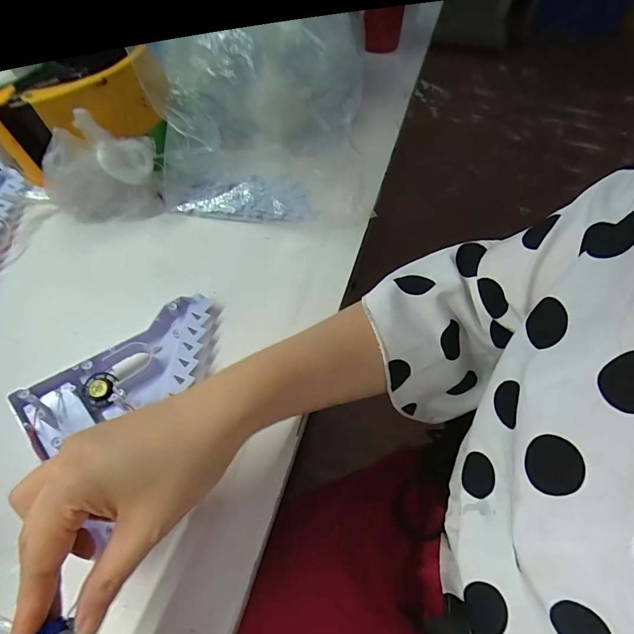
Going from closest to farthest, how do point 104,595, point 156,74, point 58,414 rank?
point 104,595 → point 58,414 → point 156,74

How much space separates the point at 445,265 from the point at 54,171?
14.13 inches

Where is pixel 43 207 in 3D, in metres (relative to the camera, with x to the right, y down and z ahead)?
(-0.286, -0.115, 0.425)

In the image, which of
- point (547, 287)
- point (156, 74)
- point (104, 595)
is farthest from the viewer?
point (156, 74)

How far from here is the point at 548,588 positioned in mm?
208

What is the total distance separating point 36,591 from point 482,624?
0.810ft

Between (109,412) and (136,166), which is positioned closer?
(109,412)

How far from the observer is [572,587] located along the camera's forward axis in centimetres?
20.2

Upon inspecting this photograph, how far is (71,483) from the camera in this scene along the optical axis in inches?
7.12

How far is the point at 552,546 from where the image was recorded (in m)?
0.218

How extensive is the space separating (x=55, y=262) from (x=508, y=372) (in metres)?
0.407

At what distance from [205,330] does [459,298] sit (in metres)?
0.204

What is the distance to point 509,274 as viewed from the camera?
28.4cm

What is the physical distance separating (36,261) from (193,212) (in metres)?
0.152

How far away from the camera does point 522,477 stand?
0.237 meters

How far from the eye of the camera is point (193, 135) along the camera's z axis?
38.5cm

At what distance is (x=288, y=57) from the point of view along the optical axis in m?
0.382

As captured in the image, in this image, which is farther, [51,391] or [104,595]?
[51,391]

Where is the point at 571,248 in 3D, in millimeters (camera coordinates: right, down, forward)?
(154, -41, 245)

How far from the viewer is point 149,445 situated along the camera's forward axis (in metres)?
0.197

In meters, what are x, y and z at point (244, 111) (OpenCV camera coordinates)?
(-0.074, -0.210, 0.414)

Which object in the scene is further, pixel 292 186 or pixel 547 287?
pixel 292 186

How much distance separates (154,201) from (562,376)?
395 millimetres
